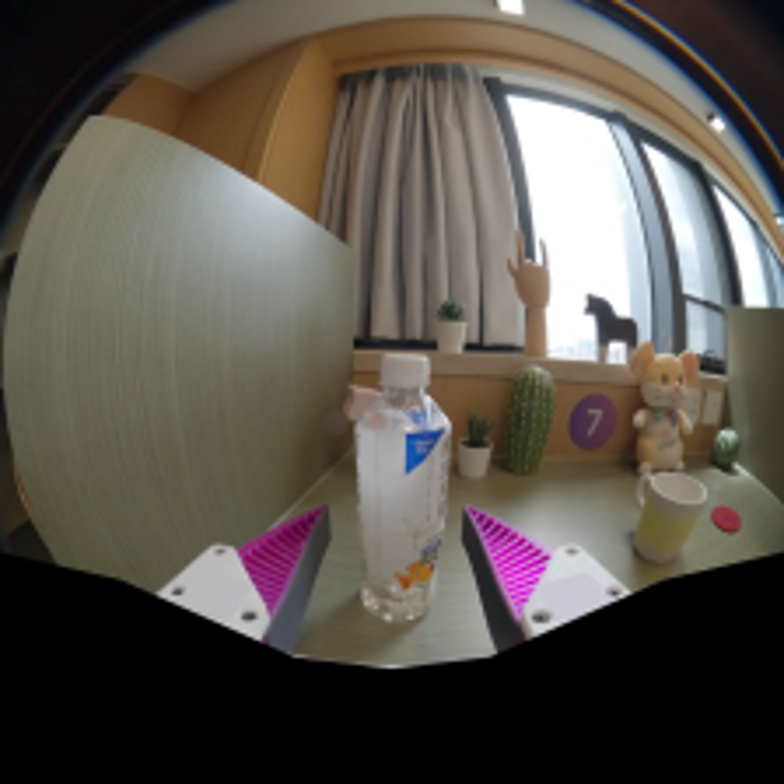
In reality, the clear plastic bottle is 5.6 centimeters wide.
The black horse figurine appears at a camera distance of 54.3 centimeters.
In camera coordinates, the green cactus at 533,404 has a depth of 46.4 centimeters.
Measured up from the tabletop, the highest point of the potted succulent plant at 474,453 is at 10.2 centimeters.
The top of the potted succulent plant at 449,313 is 29.8 centimeters above the tabletop.
